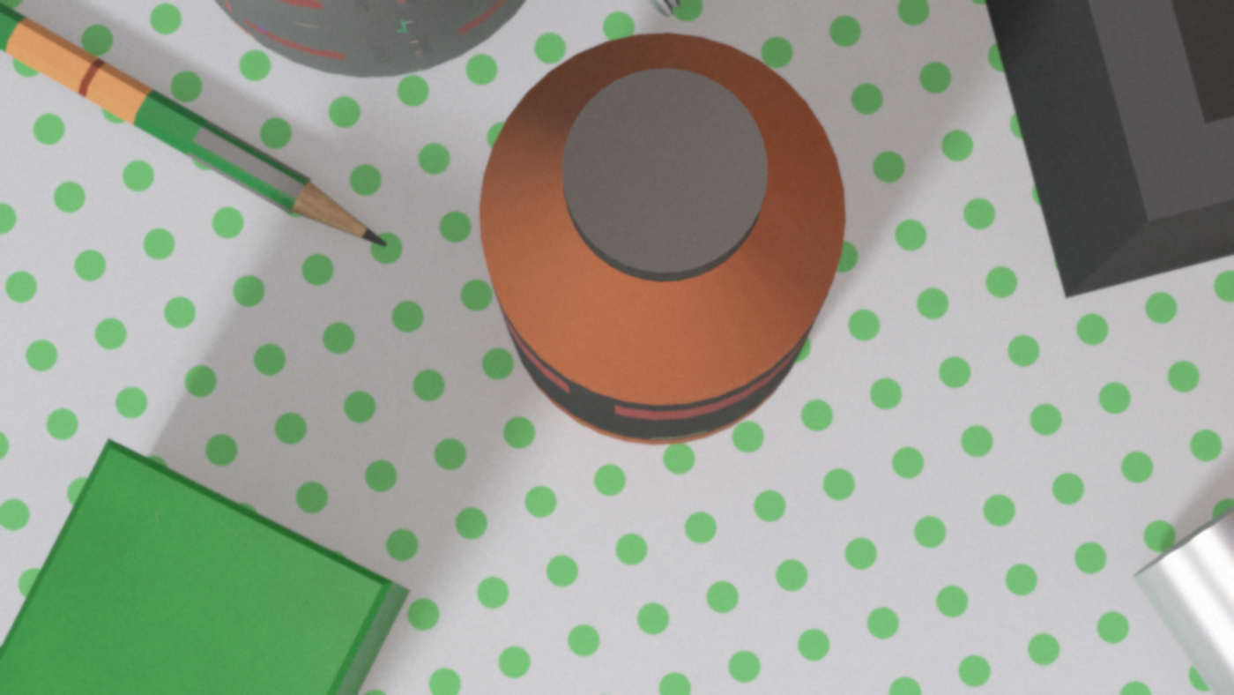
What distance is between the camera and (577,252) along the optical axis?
1.940 ft

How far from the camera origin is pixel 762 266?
597 mm

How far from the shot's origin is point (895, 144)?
2.425ft

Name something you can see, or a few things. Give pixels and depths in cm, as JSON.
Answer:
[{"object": "bottle", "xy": [661, 234], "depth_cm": 56.7}]

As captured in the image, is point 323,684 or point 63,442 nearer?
point 323,684

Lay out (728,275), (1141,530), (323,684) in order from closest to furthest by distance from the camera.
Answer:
(728,275) → (323,684) → (1141,530)

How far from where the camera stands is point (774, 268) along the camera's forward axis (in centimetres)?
60.0

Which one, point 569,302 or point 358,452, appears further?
point 358,452

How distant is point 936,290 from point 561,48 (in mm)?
85

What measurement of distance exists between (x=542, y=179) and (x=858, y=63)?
0.512 ft

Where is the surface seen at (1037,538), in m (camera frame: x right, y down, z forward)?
(0.079, 0.036, 0.732)

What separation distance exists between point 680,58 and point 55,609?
6.13 inches

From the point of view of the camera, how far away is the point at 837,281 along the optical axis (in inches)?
29.00

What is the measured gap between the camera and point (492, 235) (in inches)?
24.21

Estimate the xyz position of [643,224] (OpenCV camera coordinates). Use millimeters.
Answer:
(4, -18, 567)

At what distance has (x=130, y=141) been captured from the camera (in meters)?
0.740

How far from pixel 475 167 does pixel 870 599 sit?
4.35 inches

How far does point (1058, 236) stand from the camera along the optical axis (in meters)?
0.724
